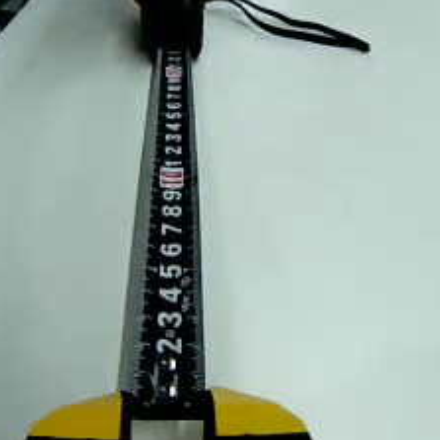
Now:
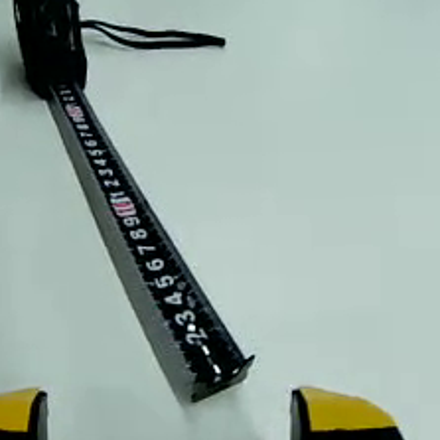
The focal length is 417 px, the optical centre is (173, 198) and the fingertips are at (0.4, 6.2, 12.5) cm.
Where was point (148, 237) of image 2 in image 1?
[180, 217]
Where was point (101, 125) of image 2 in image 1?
[193, 89]
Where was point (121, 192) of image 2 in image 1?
[178, 161]
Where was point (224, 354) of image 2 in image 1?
[187, 378]
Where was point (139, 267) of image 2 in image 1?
[149, 247]
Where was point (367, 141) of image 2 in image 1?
out of view
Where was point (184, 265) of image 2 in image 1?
[199, 260]
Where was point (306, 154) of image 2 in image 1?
[413, 199]
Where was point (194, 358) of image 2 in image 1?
[148, 369]
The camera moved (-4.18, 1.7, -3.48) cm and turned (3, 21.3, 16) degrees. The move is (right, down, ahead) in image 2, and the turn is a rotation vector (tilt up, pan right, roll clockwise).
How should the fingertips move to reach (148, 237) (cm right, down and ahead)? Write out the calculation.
In image 1: (180, 217)
Lens distortion: small
Without the rotation = (180, 217) rotated by (-3, -21.3, -16) degrees = (29, 261)
Disparity in x = 29 − 148 = -119 px
Pixels from centre = 29 − 173 = -144 px
Depth = (focal length × move right − pixels from centre × move ahead) ÷ disparity = (417 × (-4.18) − (-144) × (-3.48)) ÷ (-119) = (-1743.06 − 501.12) ÷ (-119) = -2244.18 ÷ (-119) = 18.9 cm
Right of the camera = (x − centre x) × depth ÷ focal length = (148 − 173) × 18.9 ÷ 417 = -1.1 cm
Down from the camera = (y − centre y) × depth ÷ focal length = (237 − 198) × 18.9 ÷ 417 = 1.8 cm
Offset = (right, down, depth) − fingertips = (-1.1, 1.8, 18.9) − (0.4, 6.2, 12.5) = (-1.5, -4.4, 6.4) cm
Between the fingers? no
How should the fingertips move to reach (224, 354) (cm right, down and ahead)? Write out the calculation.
In image 1: (187, 378)
Lens distortion: significant, but it mostly cancels in the depth
Without the rotation = (187, 378) rotated by (-3, -21.3, -16) degrees = (84, 422)
Disparity in x = 84 − 224 = -140 px
Pixels from centre = 84 − 173 = -89 px
Depth = (focal length × move right − pixels from centre × move ahead) ÷ disparity = (417 × (-4.18) − (-89) × (-3.48)) ÷ (-140) = (-1743.06 − 309.72) ÷ (-140) = -2052.78 ÷ (-140) = 14.7 cm
Right of the camera ≈ 1.9 cm
Down from the camera ≈ 5.7 cm
Offset = (right, down, depth) − fingertips = (1.9, 5.7, 14.7) − (0.4, 6.2, 12.5) = (1.5, -0.5, 2.2) cm
Between the fingers? no
